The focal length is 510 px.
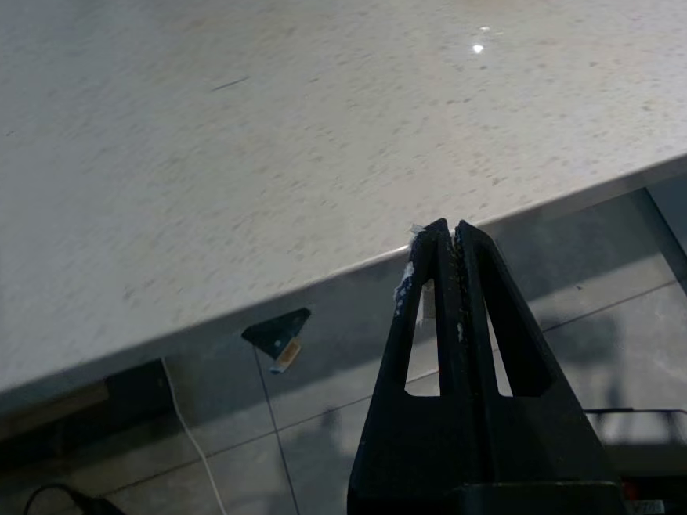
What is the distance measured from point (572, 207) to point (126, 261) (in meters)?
0.27

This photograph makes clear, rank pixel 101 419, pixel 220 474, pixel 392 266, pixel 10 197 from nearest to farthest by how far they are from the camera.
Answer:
pixel 392 266, pixel 10 197, pixel 101 419, pixel 220 474

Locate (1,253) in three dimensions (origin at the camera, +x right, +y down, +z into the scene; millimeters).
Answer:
(-194, -2, 316)

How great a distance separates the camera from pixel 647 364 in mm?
1000

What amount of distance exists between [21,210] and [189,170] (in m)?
0.10

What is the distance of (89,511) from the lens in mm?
1019

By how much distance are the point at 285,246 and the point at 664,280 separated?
106.7 cm

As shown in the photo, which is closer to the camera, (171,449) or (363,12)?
(363,12)

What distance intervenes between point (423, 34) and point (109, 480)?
3.486ft

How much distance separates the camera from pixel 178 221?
0.31 metres

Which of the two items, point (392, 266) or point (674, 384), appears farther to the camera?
point (674, 384)

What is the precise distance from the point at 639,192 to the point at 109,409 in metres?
1.21

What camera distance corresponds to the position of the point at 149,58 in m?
0.36

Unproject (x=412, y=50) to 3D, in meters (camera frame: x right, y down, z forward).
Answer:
(0.047, -0.140, 0.342)

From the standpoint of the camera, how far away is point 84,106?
1.146 ft

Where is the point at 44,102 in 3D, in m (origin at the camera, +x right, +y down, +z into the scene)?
(-0.191, -0.100, 0.353)

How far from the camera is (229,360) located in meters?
1.13

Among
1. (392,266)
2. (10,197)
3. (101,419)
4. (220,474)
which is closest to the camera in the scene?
(392,266)

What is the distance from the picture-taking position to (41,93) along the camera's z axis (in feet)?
1.17

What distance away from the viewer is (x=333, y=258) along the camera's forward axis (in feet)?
0.97

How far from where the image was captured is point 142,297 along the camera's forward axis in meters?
0.30

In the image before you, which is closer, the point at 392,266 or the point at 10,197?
the point at 392,266

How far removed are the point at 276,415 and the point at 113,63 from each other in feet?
2.77
